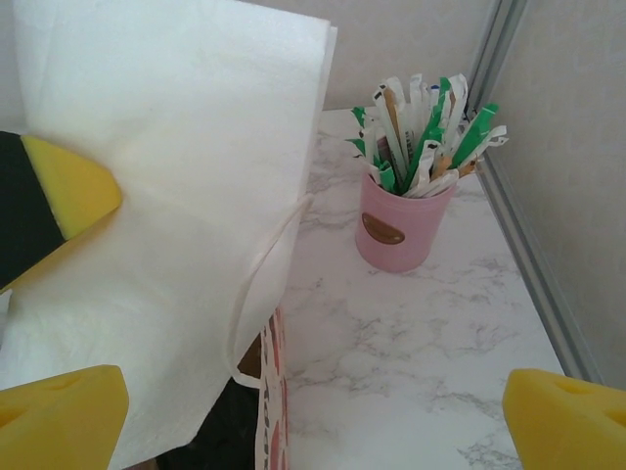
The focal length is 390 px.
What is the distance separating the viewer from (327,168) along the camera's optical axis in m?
0.629

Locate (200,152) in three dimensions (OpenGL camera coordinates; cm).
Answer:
(-4.4, 3.3, -14.9)

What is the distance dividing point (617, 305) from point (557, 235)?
125 mm

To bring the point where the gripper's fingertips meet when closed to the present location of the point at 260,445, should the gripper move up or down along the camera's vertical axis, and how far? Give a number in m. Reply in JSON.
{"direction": "down", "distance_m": 0.064}

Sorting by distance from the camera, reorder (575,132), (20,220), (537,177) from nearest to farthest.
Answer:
(20,220) → (575,132) → (537,177)

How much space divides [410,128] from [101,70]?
0.330 metres

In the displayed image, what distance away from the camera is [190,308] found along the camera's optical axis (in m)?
0.157

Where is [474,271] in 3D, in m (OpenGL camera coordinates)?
(0.219, -0.045, -0.518)

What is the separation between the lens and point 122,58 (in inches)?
5.67

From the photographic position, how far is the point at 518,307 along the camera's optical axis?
488 mm

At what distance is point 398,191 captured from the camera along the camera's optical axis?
0.419 m

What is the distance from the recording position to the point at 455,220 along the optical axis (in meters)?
0.565

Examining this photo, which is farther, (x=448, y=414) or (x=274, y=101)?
(x=448, y=414)

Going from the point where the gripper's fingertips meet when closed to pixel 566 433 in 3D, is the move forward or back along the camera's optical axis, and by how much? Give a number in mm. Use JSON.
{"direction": "back", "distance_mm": 22}

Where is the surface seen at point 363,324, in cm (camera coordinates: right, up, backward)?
(6.3, -10.8, -48.3)

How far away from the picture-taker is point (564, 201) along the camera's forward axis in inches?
20.52

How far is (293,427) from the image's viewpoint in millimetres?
421

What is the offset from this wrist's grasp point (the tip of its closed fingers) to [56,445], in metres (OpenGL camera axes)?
(-0.048, -0.002, 0.023)

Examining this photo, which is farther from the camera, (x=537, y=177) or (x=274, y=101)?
(x=537, y=177)

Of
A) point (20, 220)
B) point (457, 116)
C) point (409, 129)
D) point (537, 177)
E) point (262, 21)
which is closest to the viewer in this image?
point (20, 220)

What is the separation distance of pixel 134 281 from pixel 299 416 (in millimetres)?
334

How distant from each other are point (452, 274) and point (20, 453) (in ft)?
1.680

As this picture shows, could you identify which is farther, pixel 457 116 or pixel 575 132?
pixel 575 132

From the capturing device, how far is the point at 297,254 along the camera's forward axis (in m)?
0.543

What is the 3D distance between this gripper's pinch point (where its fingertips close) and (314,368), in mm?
381

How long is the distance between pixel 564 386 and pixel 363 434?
383 millimetres

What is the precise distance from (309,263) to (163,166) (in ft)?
1.285
